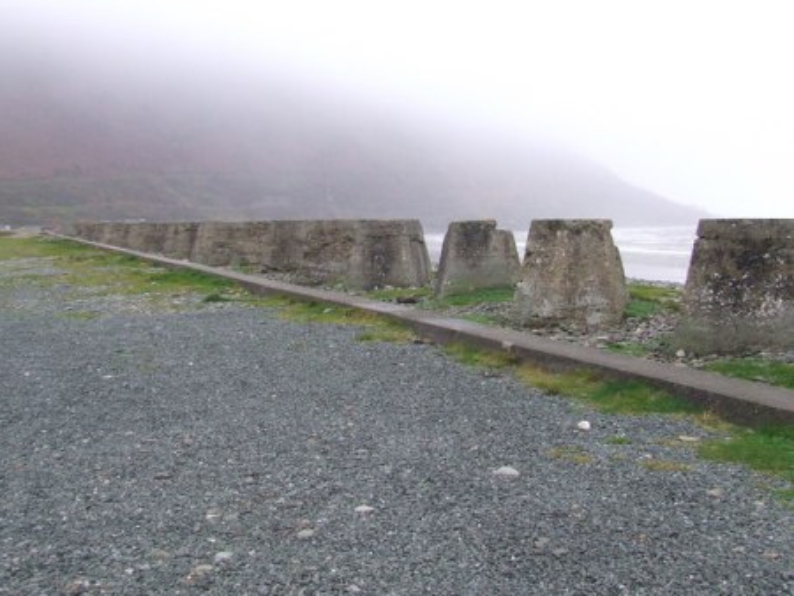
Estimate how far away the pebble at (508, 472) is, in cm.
435.5
